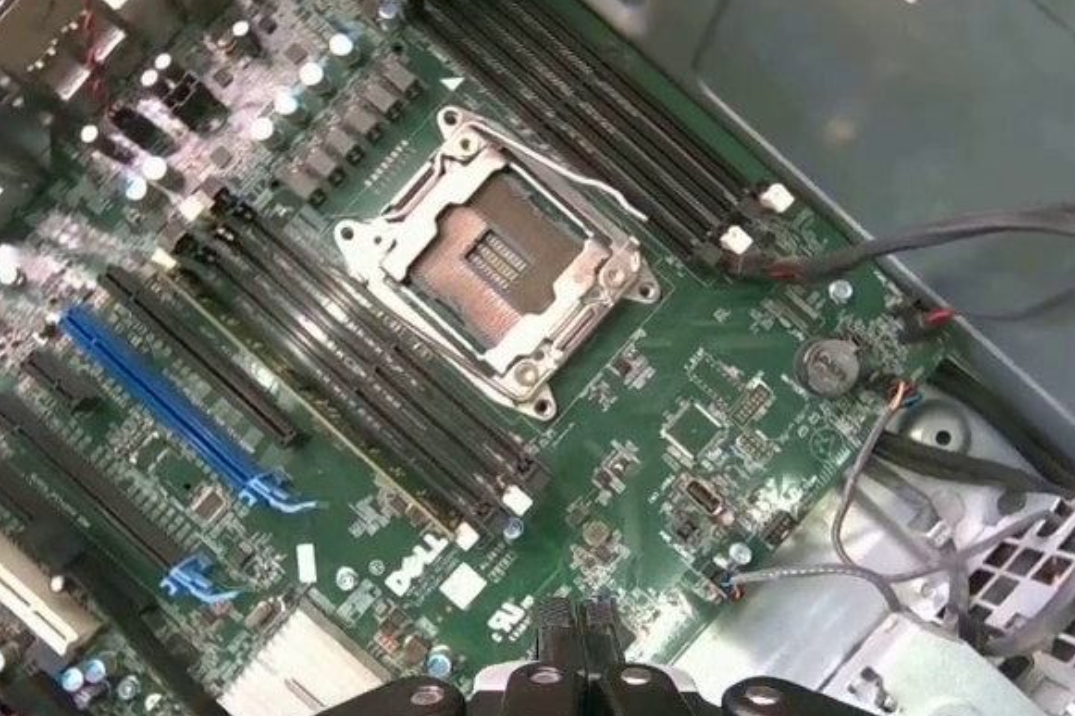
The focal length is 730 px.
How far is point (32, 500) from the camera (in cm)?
25.6
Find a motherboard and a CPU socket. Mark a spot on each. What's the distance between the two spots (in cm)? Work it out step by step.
Motherboard: at (361, 352), depth ≈ 25.9 cm
CPU socket: at (493, 258), depth ≈ 26.1 cm
Difference across the image ≈ 5.8 cm
Depth difference = 26.1 − 25.9 = 0.2 cm
Distance = √(difference across the image² + depth difference²) = √(5.8² + 0.2²) = 5.8 cm
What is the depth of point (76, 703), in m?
0.25
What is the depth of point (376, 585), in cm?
26.1
